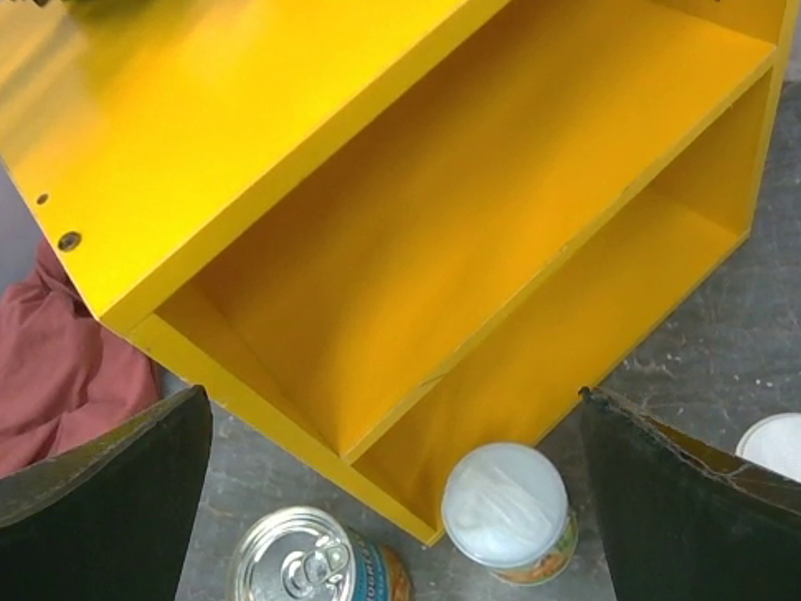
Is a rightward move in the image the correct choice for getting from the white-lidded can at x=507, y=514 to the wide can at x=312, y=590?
No
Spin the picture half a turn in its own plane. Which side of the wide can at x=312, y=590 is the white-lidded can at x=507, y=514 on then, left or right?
Left
